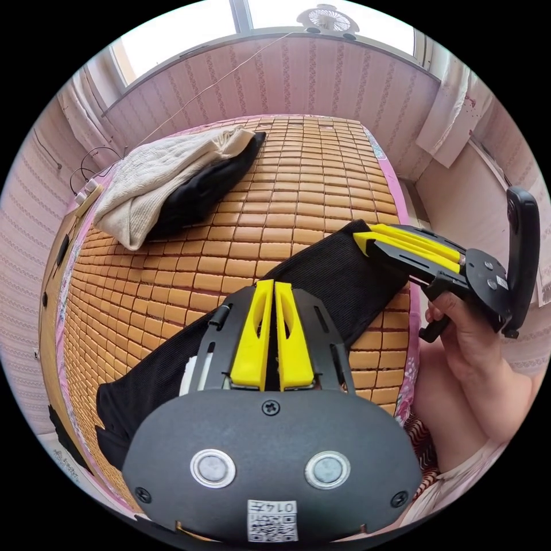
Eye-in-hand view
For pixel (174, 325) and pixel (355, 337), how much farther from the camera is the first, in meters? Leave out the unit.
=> 0.03
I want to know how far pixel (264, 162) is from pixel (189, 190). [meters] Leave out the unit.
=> 0.16
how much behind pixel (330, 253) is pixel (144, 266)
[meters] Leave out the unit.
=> 0.04
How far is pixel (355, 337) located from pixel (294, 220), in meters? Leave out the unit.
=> 0.18
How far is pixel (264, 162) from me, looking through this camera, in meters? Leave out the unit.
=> 0.27
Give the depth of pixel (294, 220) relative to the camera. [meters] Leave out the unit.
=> 0.22
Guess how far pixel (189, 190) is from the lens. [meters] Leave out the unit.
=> 0.19
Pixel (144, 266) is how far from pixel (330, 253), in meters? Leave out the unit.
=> 0.31
